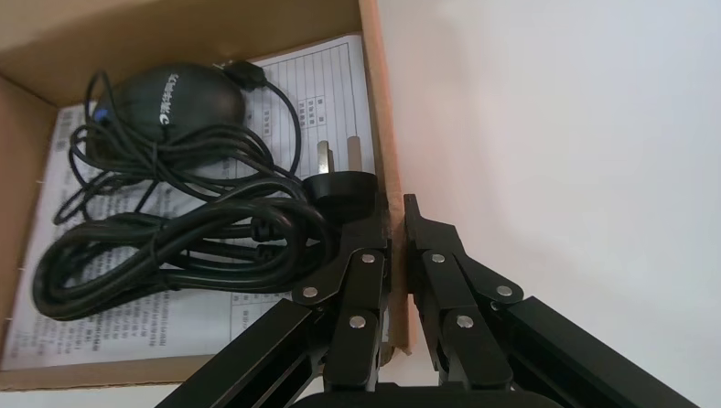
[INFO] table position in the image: (606, 160)
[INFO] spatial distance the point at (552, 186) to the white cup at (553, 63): no white cup visible
